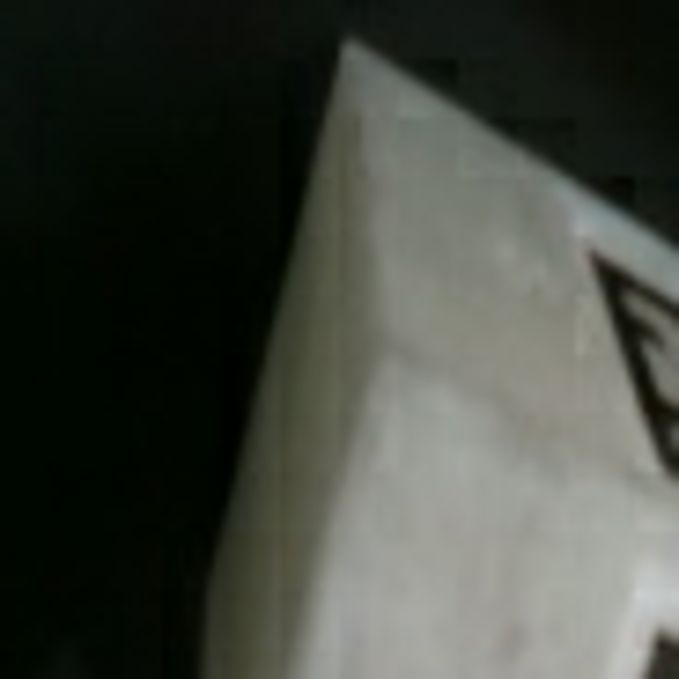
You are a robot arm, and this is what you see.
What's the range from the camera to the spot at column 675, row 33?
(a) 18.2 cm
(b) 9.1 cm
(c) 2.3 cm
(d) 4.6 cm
b
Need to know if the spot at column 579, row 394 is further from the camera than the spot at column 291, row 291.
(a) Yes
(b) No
b
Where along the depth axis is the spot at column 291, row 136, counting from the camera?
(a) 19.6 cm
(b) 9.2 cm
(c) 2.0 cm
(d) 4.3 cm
b
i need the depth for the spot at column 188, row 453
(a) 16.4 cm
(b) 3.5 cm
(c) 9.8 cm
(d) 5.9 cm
c
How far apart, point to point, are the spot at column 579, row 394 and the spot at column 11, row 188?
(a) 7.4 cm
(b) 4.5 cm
b
